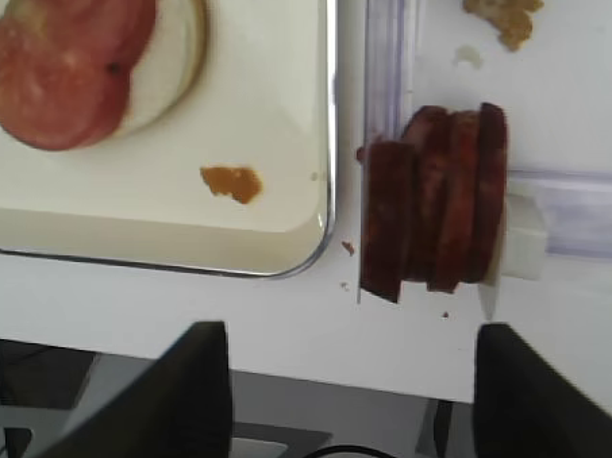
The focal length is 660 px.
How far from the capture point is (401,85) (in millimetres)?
245

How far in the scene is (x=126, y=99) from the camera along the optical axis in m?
0.253

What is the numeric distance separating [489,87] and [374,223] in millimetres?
87

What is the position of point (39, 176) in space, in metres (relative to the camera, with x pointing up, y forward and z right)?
(0.023, 0.294, -0.114)

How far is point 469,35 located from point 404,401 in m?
0.356

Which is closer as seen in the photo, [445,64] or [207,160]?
[445,64]

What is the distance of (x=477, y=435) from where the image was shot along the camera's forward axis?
0.115m

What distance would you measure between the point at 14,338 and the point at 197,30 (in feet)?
0.604

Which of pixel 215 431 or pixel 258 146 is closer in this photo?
pixel 215 431

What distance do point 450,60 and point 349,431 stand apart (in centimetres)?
36.3

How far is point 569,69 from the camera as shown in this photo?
0.750 feet

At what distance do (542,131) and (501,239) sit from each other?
0.200ft

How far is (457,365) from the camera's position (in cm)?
28.2

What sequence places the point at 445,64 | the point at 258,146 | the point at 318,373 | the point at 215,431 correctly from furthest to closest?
the point at 318,373 > the point at 258,146 > the point at 445,64 > the point at 215,431

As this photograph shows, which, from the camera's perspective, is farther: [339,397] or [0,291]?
[339,397]

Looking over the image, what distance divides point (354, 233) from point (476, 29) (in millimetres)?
94

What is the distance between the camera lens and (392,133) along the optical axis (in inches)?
9.93

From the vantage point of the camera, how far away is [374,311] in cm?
28.3

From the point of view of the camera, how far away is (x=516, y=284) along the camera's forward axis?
262 millimetres

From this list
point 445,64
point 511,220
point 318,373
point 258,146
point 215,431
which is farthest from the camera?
point 318,373

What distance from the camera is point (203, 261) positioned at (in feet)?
0.876

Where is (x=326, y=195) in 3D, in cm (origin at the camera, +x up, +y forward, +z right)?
(1.3, 24.6, 0.8)

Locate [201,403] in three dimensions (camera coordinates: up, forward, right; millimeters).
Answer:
(-26, 103, -16)
